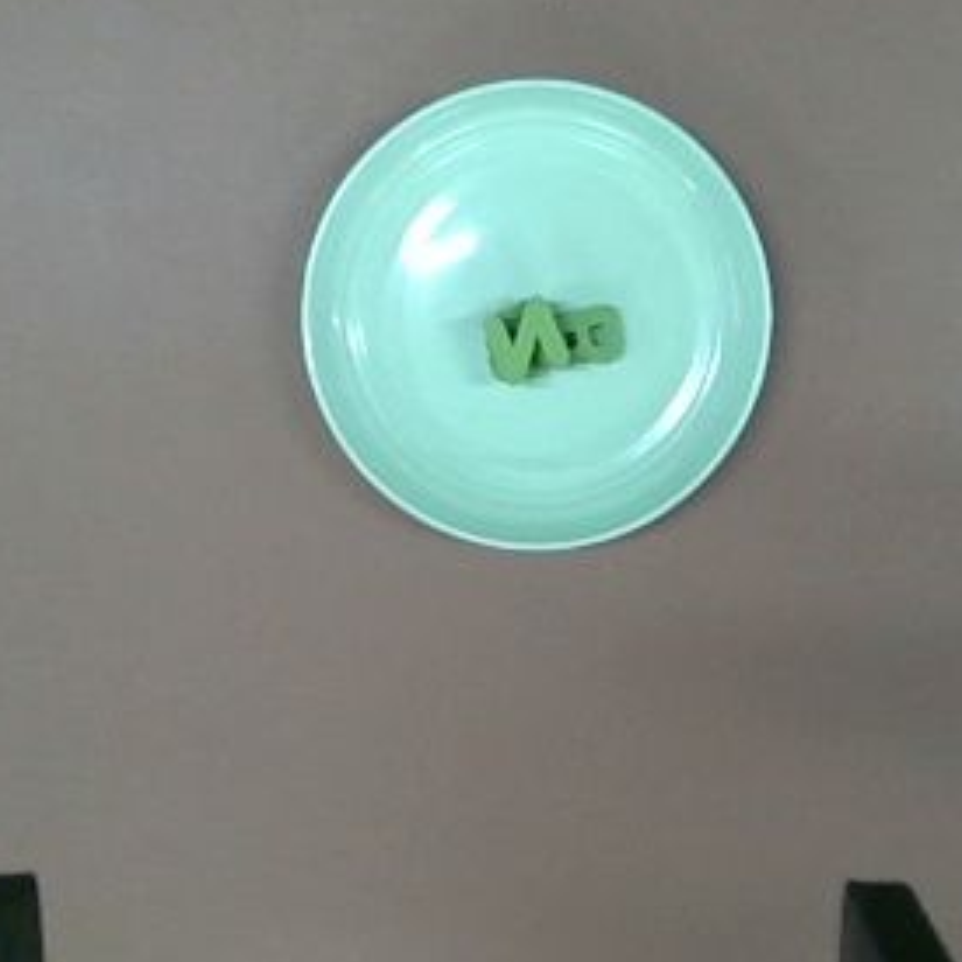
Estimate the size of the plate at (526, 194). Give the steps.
True size ≈ 20.0 cm
Opposite edges: (302, 314), (771, 314)
Apparent size = 771 − 302 = 469 px
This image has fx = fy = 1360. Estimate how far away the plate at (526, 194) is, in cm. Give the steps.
Depth = focal length × true size / apparent size = 1360 × 20.0 / 469 = 58.0 cm
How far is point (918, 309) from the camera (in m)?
0.599
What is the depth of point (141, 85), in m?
0.597
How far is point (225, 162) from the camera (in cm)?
60.0
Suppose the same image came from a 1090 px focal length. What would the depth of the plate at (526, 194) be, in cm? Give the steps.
Depth = focal length × true size / apparent size = 1090 × 20.0 / 469 = 46.5 cm
